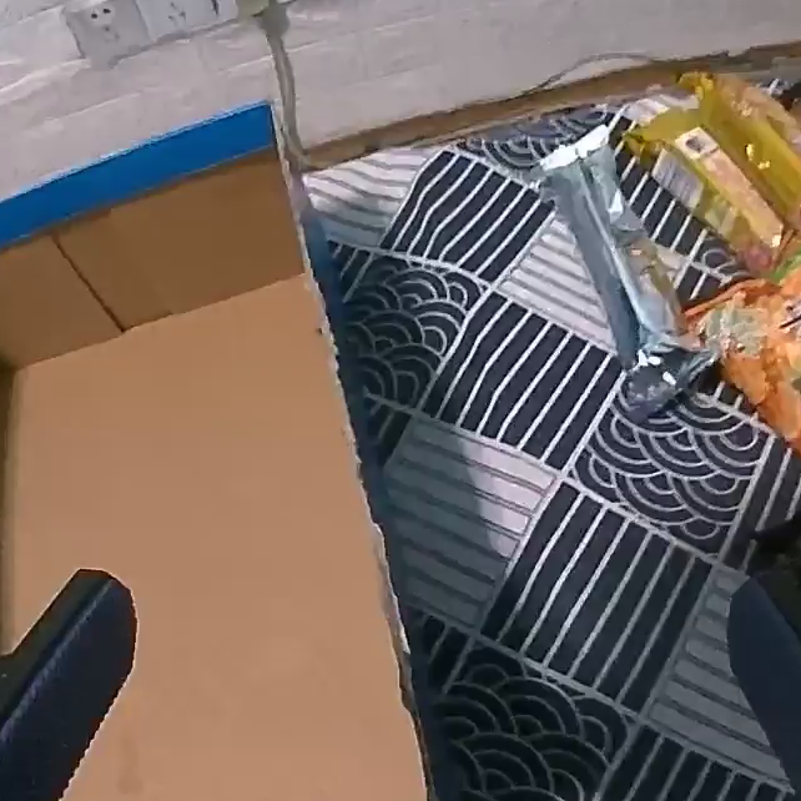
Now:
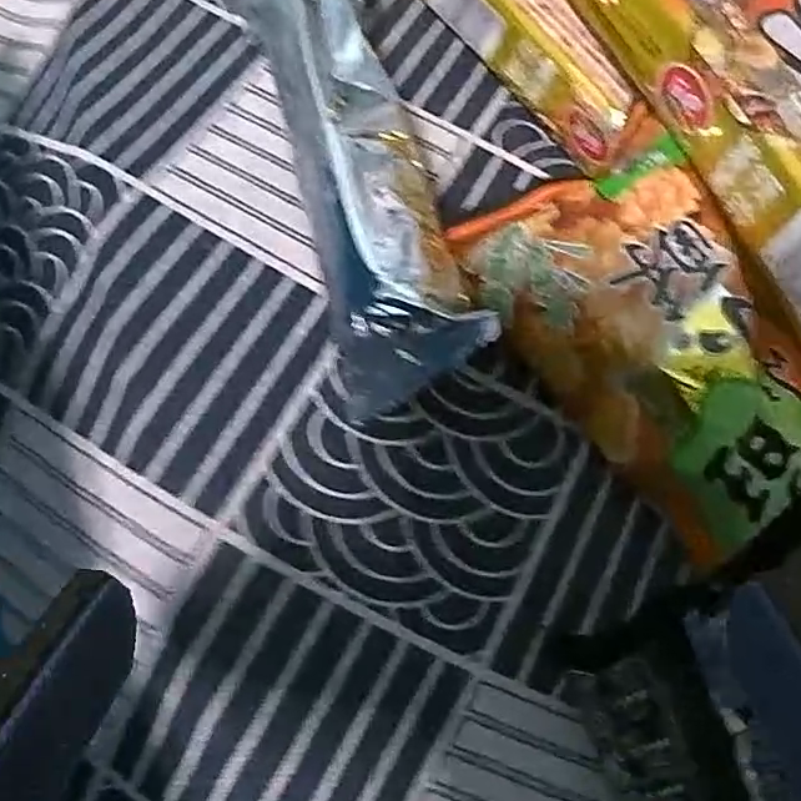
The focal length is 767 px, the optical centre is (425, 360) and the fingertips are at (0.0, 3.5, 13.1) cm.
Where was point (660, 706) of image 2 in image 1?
out of view
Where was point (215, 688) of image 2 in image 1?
[560, 570]
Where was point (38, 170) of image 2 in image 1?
[415, 277]
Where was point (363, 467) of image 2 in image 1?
[642, 446]
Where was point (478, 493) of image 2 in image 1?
[709, 463]
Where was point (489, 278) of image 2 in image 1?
[710, 334]
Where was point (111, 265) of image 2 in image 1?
[479, 333]
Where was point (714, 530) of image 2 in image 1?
out of view
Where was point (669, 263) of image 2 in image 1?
out of view
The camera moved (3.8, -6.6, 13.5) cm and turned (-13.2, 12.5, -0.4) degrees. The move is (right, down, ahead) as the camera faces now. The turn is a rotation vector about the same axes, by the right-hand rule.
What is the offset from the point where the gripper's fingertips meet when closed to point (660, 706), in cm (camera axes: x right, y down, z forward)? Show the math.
Match in image 1: out of view, so can't triangulate
Depth by eye ~ 15.0 cm
Right of the camera ~ 5.1 cm
Down from the camera ~ 7.6 cm
Offset = (right, down, depth) - fingertips = (5.1, 7.6, 15.0) - (0.0, 3.5, 13.1) = (5.1, 4.1, 1.9) cm
If I closed now, would that point be between the fingertips? no
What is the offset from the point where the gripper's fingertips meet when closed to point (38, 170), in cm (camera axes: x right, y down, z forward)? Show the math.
Match in image 1: (415, 277)
Lens distortion: too large to triangulate
Depth by eye ~ 21.8 cm
Right of the camera ~ -12.4 cm
Down from the camera ~ -6.1 cm
Offset = (right, down, depth) - fingertips = (-12.4, -6.1, 21.8) - (0.0, 3.5, 13.1) = (-12.4, -9.6, 8.7) cm
If I closed now, would that point be between the fingertips? no
